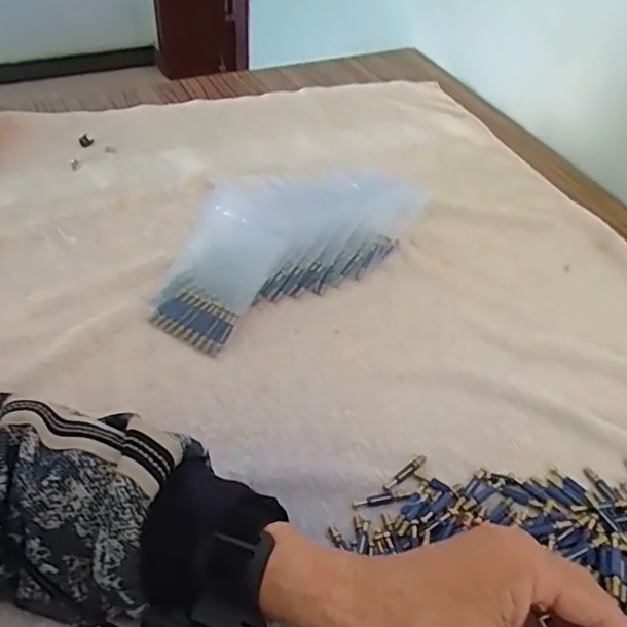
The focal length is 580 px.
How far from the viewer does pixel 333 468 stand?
1.304 feet

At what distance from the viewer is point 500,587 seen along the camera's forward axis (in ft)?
0.795

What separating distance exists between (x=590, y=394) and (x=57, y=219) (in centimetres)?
50.6

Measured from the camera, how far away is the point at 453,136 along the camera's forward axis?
28.40 inches

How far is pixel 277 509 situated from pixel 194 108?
23.41 inches

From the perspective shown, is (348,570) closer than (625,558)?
Yes

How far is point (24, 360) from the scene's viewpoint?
44.2 centimetres

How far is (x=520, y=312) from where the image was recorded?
1.699 feet

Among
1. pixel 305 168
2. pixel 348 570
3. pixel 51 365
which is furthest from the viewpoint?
pixel 305 168

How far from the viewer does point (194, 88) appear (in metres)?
0.837

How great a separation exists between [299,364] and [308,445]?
0.246ft

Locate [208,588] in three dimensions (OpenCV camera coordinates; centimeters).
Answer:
(-5.1, 13.4, 28.2)

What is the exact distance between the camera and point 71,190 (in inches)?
23.99

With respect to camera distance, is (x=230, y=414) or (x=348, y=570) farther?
(x=230, y=414)

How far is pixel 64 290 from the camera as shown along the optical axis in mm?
496

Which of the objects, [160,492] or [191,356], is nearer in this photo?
[160,492]

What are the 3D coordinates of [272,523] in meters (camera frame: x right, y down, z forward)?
(-0.020, 0.103, 0.282)

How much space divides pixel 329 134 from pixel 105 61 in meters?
2.120

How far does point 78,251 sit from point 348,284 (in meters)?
0.252

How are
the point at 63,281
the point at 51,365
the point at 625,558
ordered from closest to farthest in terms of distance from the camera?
the point at 625,558
the point at 51,365
the point at 63,281

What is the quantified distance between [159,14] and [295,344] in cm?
216.0

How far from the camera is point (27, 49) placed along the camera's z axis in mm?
2004

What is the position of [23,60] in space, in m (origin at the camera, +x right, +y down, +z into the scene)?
(-1.053, -0.919, 2.093)
